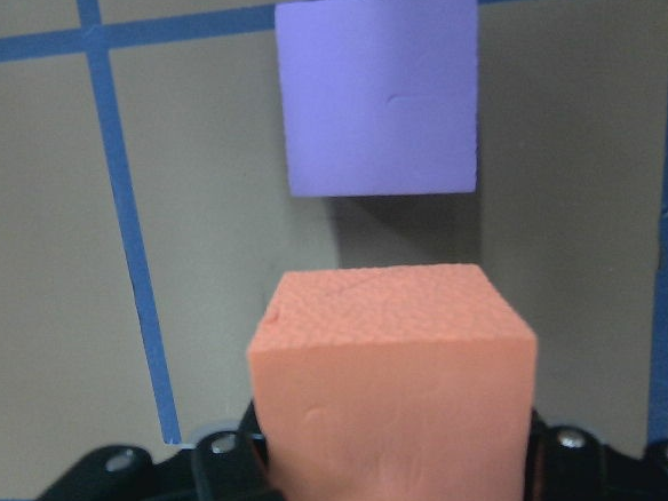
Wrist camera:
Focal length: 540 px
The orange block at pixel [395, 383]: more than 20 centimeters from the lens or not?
No.
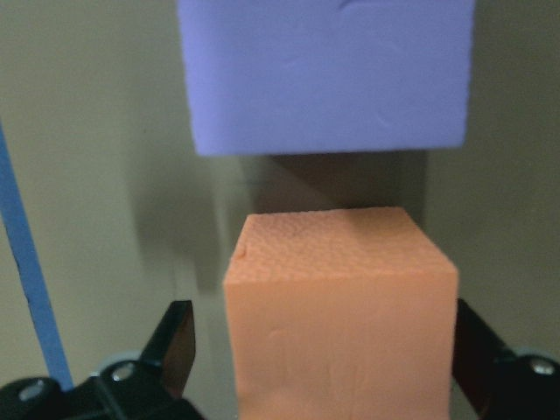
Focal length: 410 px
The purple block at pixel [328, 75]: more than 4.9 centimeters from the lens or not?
Yes.
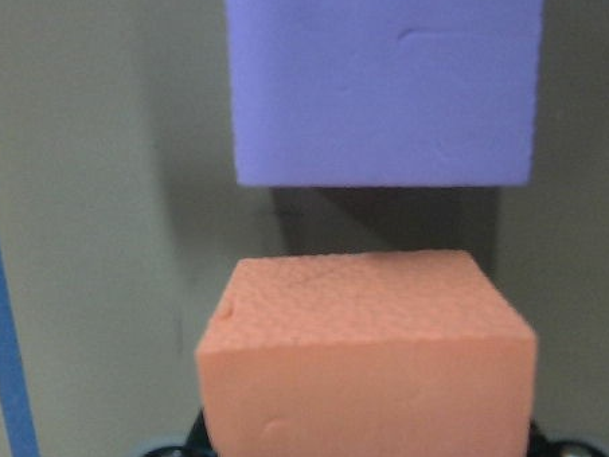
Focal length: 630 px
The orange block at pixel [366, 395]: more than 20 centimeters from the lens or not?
No.
